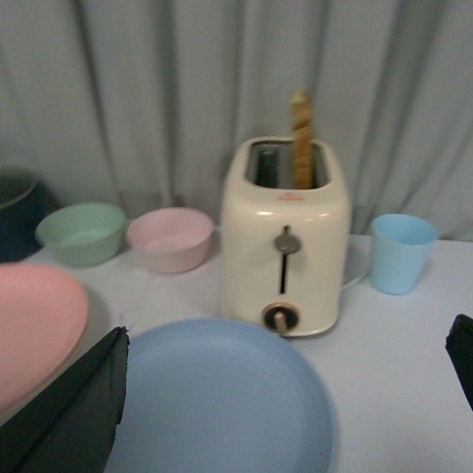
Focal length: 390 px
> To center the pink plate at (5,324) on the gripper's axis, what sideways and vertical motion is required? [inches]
10.7 inches to the left, 9.0 inches down
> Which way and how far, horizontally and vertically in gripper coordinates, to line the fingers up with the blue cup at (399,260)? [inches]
7.0 inches to the right, 7.1 inches down
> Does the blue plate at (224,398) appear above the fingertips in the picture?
no
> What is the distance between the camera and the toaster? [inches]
13.6 inches
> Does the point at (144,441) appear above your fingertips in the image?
no
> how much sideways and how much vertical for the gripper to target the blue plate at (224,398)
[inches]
0.9 inches to the left, 9.4 inches down
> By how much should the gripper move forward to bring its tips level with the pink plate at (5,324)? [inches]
9.9 inches
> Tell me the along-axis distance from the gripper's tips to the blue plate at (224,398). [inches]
6.5 inches
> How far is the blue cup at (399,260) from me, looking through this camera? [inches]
18.1 inches
